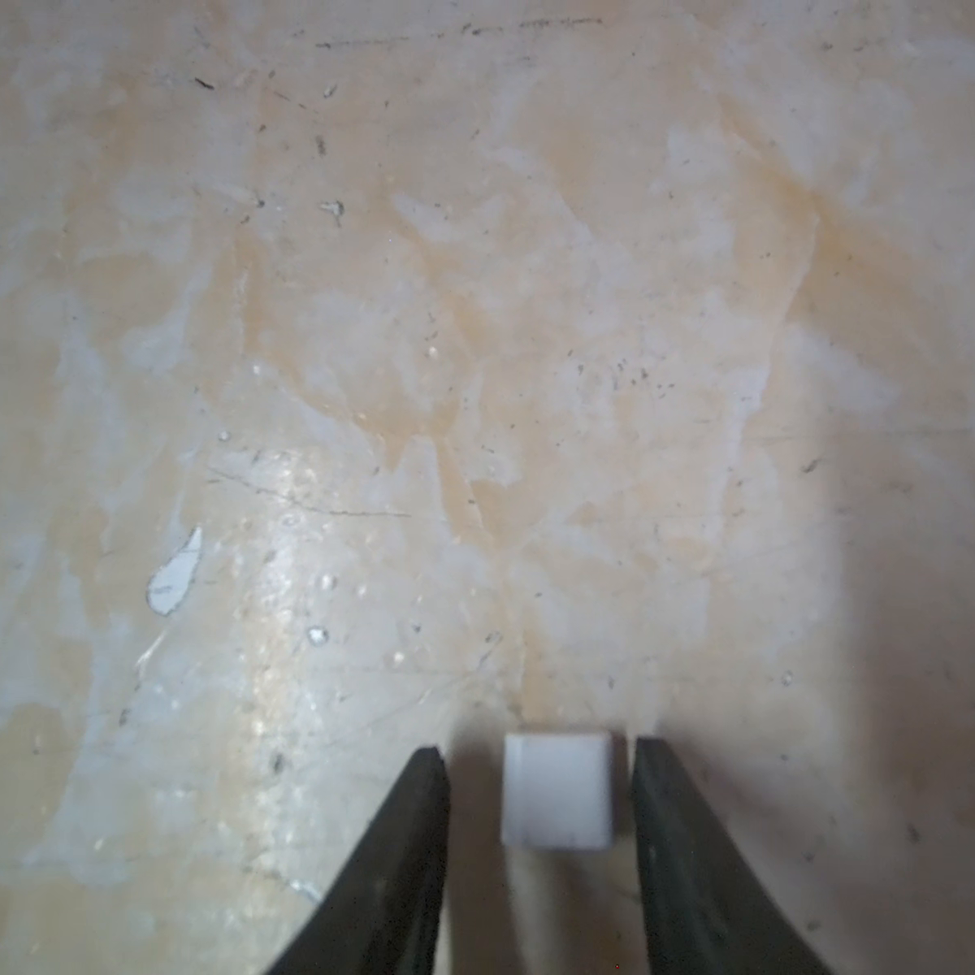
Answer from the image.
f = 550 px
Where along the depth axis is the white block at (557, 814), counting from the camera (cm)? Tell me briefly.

The range from the camera to the white block at (557, 814) is 9.3 cm.

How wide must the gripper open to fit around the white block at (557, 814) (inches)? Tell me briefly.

To grasp the white block at (557, 814), the gripper must open about 0.7 in.

